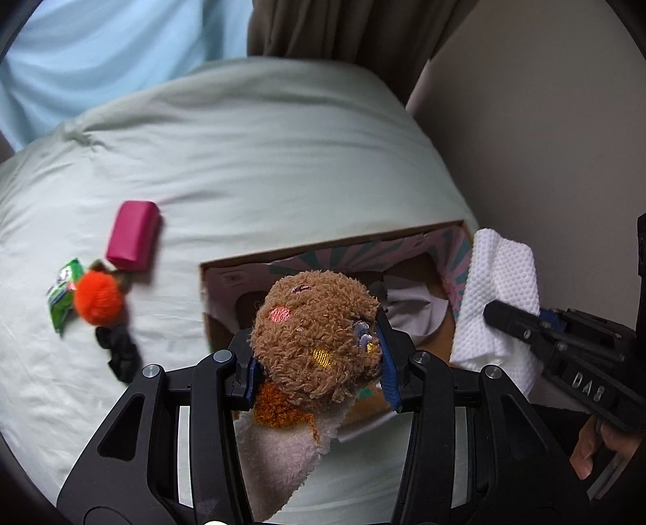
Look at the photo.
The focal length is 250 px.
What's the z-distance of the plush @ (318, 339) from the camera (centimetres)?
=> 7.9 cm.
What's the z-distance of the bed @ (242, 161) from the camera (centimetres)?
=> 38.1 cm.
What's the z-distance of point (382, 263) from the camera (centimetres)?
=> 31.8 cm.
